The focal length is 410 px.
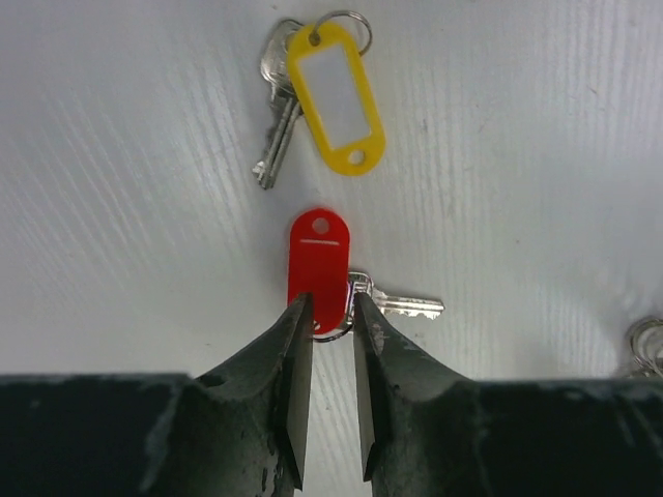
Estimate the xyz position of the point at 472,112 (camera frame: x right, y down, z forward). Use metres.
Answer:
(0.045, -0.045, 0.134)

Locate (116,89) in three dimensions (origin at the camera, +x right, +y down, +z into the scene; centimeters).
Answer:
(-6.8, -4.8, 12.2)

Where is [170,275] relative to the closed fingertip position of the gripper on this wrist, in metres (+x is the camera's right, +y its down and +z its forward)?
(-0.061, -0.008, 0.004)

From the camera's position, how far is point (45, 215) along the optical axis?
0.139 m

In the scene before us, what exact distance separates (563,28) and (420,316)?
11.4 centimetres

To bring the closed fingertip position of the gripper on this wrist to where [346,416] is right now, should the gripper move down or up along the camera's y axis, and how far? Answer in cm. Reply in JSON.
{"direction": "down", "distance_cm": 6.4}

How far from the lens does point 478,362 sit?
18.7cm

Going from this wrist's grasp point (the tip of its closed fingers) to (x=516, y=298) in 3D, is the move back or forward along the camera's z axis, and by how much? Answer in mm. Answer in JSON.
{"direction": "forward", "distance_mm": 23}

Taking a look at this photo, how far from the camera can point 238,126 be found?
0.427 ft

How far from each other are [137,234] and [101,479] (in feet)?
0.427

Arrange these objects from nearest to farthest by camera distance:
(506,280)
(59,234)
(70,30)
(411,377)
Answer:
1. (411,377)
2. (70,30)
3. (59,234)
4. (506,280)

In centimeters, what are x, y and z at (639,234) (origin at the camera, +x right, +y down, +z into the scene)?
(12.2, -0.5, 16.2)

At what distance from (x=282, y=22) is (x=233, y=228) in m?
0.069

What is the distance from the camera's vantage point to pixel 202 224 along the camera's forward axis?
0.145 meters

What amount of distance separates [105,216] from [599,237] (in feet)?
0.615

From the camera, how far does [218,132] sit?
0.428ft

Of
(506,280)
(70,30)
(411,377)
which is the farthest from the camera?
(506,280)

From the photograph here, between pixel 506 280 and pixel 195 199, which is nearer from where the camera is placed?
pixel 195 199

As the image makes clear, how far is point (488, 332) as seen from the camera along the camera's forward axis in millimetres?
180

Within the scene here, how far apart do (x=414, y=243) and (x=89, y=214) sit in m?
0.118

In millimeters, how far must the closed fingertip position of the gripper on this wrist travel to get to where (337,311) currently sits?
7

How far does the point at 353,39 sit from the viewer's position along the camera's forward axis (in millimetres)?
121

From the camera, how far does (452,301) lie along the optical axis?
170 millimetres

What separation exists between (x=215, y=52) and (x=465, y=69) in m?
0.077

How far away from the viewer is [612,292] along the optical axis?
0.174m

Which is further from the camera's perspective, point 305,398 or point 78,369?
point 78,369
